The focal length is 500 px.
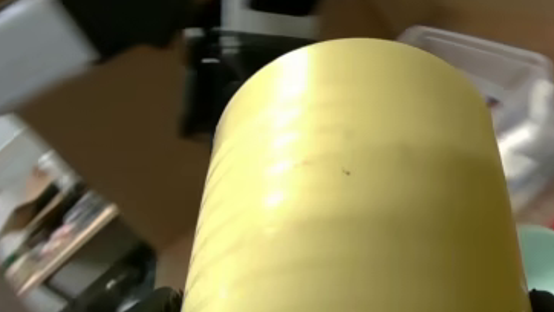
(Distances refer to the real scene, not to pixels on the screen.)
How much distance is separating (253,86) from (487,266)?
2.32 inches

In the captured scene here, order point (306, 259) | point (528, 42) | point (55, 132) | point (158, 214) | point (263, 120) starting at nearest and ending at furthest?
1. point (306, 259)
2. point (263, 120)
3. point (528, 42)
4. point (55, 132)
5. point (158, 214)

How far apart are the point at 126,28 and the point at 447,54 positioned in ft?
1.560

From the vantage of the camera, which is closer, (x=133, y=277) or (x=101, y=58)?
(x=101, y=58)

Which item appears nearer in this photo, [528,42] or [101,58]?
[101,58]

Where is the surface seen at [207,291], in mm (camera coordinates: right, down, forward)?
(-11, 22, 84)

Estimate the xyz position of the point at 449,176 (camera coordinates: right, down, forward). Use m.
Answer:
(0.030, 0.004, 0.083)

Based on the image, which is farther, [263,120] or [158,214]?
[158,214]

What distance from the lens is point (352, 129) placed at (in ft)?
0.286

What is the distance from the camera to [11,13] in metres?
0.338

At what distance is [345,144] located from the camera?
8.5 cm

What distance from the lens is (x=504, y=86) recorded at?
57.1 centimetres

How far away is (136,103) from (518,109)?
72.8 cm

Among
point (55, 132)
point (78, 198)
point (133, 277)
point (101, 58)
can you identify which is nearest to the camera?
point (101, 58)

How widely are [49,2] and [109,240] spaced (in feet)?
6.705

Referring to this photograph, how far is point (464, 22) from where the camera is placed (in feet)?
2.799

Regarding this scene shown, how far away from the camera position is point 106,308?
91.79 inches

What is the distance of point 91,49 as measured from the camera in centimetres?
34.6

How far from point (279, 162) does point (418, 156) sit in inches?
0.95

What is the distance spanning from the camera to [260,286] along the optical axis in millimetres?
76

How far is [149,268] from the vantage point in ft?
7.458

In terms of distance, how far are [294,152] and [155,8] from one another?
0.277 meters

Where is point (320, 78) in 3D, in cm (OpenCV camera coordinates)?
(0.9, -1.5, 9.7)
